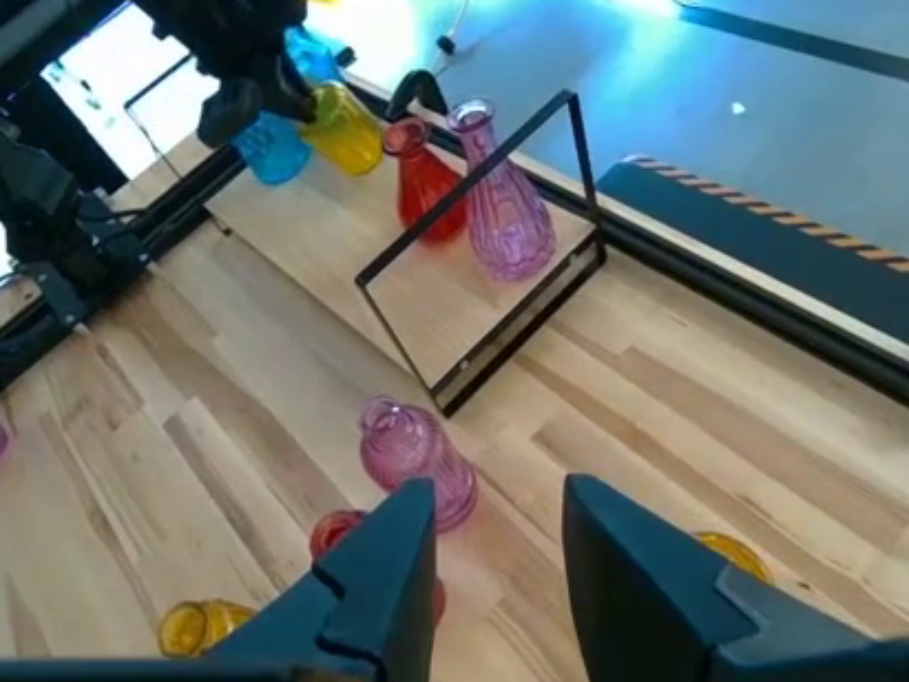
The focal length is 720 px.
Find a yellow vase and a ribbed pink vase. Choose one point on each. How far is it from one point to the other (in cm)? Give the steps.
Yellow vase: at (341, 131), depth ≈ 65.6 cm
Ribbed pink vase: at (405, 448), depth ≈ 47.5 cm
Gap in the image plane ≈ 28.0 cm
Depth gap = 65.6 − 47.5 = 18.1 cm
Total distance = √(gap in the image plane² + depth gap²) = √(28.0² + 18.1²) = 33.3 cm
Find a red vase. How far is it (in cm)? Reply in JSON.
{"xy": [414, 191], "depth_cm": 61.2}
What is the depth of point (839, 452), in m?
0.482
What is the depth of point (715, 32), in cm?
205.4
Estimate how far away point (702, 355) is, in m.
0.554
